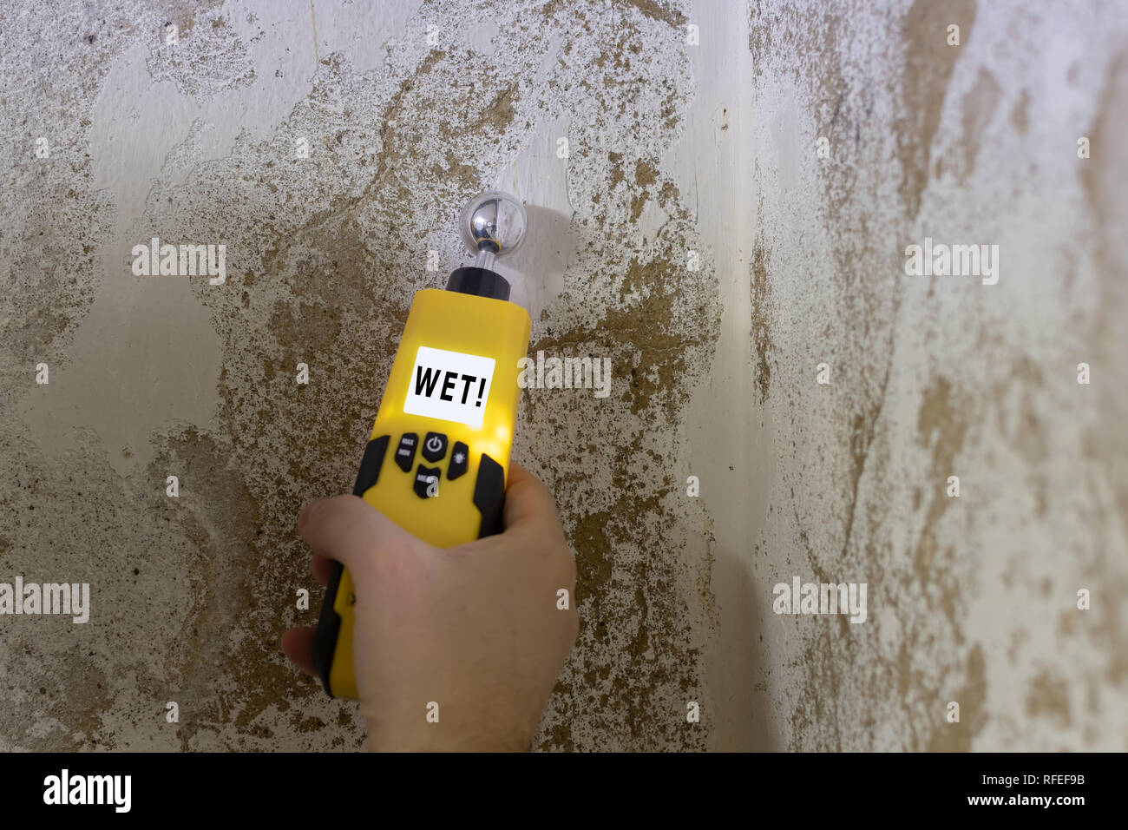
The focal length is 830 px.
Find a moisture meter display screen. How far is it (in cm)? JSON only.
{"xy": [449, 386], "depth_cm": 32.4}
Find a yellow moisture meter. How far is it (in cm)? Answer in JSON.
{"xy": [442, 419], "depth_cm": 32.0}
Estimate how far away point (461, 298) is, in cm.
33.5
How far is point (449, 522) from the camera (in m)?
0.31
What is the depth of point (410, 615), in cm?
28.9
